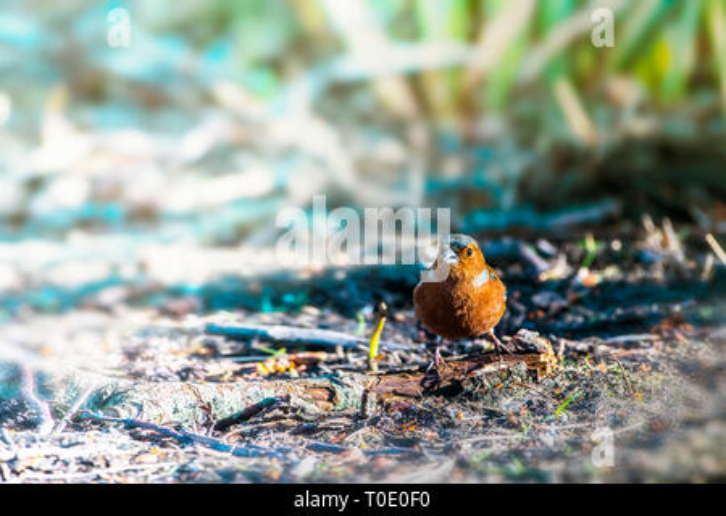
From the look of it, the spot at pixel x=346, y=332 is 32.3 inches from the camera.
The spot at pixel x=346, y=332 lies at a distance from the dry plant stem @ x=187, y=437 of about 6.1 inches.
The estimated depth of the dry plant stem @ x=187, y=437 from the camera is 28.2 inches.
Looking through the camera, the spot at pixel x=41, y=418 is about 29.6 inches away.
In this image, the depth of the spot at pixel x=386, y=357 is roughly 30.6 inches.
The distance between the lens and the spot at pixel x=34, y=382 is 31.2 inches.
